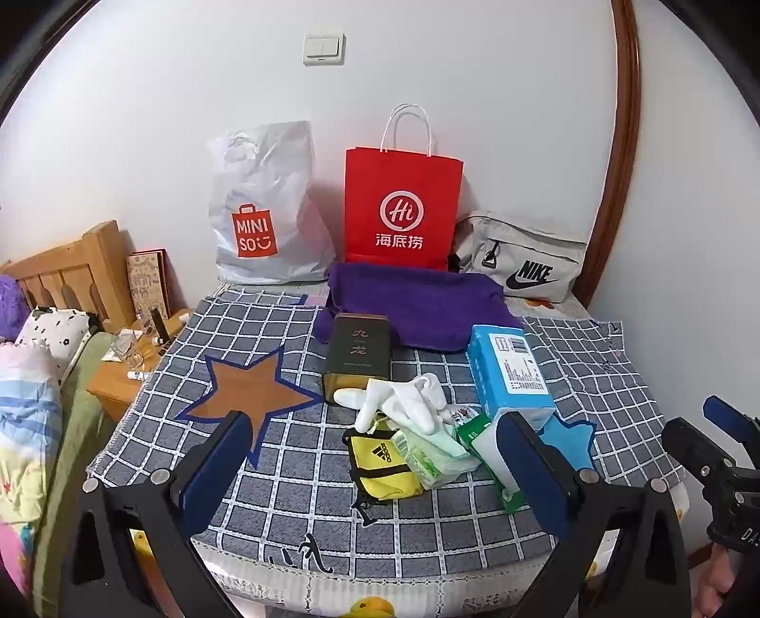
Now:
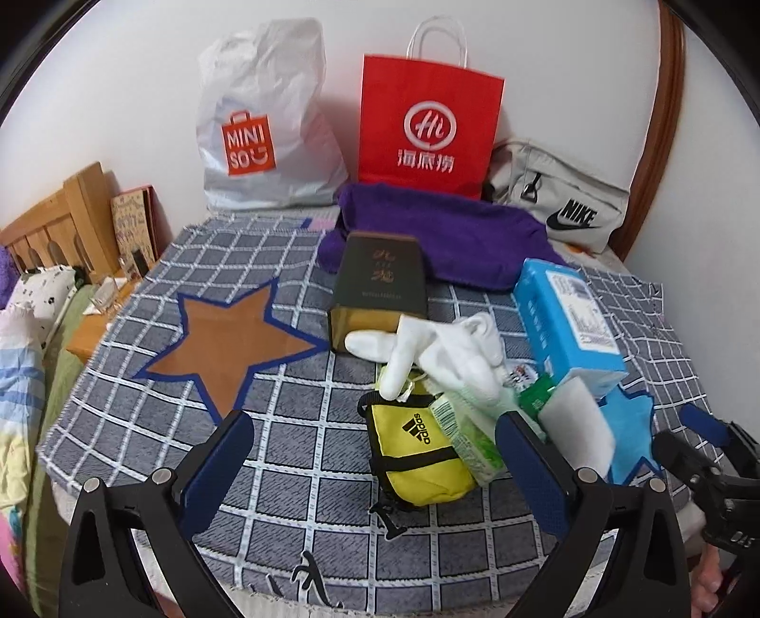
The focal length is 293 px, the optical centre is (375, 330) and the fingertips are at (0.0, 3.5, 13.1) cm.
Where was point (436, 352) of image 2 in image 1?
[393, 402]
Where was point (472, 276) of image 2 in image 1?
[432, 342]
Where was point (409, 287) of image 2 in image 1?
[377, 358]
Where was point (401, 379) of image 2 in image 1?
[369, 419]
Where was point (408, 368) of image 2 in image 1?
[374, 413]
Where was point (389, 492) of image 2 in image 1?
[362, 491]
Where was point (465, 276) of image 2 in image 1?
[427, 342]
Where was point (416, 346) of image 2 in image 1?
[379, 399]
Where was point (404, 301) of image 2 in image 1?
[373, 368]
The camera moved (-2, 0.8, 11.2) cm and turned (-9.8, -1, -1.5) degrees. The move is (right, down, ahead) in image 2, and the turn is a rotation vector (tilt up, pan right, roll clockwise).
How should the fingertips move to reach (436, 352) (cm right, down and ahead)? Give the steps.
In image 1: (393, 402)
Lens distortion: small
Without the rotation = (393, 402) rotated by (9.8, 1, 1.5) degrees = (396, 351)
Shift in x = 396 - 436 = -40 px
Pixels from centre = 396 - 375 = 21 px
Depth = (focal length · move right - pixels from centre · move ahead) / shift = (293 · (-2) - 21 · 11.2) / (-40) = (-586 - 235.2) / (-40) = -821.2 / (-40) = 20.5 cm
Right of the camera = (x - centre x) · depth / focal length = (436 - 375) · 20.5 / 293 = 4.3 cm
Down from the camera = (y - centre y) · depth / focal length = (352 - 330) · 20.5 / 293 = 1.5 cm
Offset = (right, down, depth) - fingertips = (4.3, 1.5, 20.5) - (0.0, 3.5, 13.1) = (4.3, -2.0, 7.4) cm
Is that point where the fingertips would close? no
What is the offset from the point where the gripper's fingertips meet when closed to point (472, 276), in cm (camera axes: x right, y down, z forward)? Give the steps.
In image 1: (432, 342)
Lens distortion: too large to triangulate
Depth by eye ≈ 32.6 cm
Right of the camera ≈ 11.4 cm
Down from the camera ≈ -6.3 cm
Offset = (right, down, depth) - fingertips = (11.4, -6.3, 32.6) - (0.0, 3.5, 13.1) = (11.4, -9.8, 19.5) cm
Is that point where the fingertips would close? no
